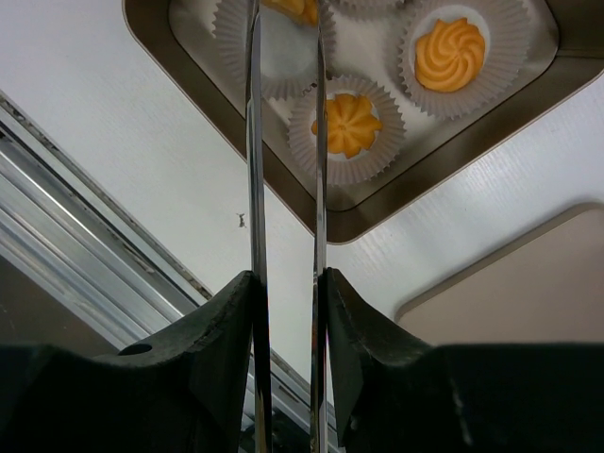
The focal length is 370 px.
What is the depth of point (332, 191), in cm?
27.6
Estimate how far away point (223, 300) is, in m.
0.106
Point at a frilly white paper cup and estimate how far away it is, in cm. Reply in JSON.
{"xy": [502, 21], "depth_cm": 20.8}
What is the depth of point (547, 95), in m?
0.202
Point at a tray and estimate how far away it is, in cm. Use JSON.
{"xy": [173, 28], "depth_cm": 23.9}
